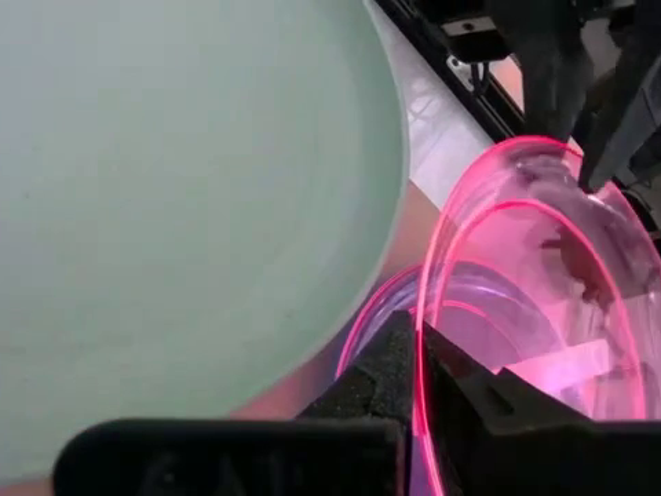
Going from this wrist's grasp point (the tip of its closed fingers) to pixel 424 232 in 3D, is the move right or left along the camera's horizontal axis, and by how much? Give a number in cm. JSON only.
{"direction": "right", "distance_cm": 2.6}

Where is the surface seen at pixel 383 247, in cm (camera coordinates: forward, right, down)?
(13.1, 1.6, 0.0)

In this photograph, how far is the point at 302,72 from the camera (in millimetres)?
165

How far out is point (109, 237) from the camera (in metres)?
0.14

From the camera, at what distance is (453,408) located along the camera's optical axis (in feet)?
0.23

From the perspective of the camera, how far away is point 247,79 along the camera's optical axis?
0.17 meters

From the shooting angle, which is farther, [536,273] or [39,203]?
[536,273]

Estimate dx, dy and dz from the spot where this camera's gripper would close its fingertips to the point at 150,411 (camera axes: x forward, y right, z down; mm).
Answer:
(0, -61, 19)

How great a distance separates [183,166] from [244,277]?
44 millimetres

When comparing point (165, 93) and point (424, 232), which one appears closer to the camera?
point (165, 93)

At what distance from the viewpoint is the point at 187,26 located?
0.16m

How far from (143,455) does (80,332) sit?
99mm

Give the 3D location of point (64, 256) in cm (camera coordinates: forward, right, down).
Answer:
(12.9, -7.3, 0.3)

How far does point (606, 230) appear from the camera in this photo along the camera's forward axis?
0.17 metres

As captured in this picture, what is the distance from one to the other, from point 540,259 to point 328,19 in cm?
11.8

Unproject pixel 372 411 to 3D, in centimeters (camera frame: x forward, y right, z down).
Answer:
(6.0, 0.6, 2.2)

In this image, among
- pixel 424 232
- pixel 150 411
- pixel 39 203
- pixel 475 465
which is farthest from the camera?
pixel 424 232

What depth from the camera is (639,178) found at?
248.6 cm

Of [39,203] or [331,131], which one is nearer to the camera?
[39,203]

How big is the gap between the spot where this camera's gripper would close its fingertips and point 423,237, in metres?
0.11

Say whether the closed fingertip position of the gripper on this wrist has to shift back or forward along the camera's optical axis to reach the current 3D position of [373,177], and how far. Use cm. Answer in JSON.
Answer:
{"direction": "forward", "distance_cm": 4.0}

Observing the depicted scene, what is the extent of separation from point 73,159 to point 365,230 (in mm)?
91

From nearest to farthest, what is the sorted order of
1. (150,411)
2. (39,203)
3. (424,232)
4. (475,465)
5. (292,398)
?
1. (475,465)
2. (150,411)
3. (39,203)
4. (292,398)
5. (424,232)

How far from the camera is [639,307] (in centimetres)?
17.0

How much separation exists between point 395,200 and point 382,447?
4.31 inches

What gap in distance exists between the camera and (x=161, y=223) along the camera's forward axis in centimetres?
14.3

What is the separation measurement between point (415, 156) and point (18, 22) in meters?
0.35
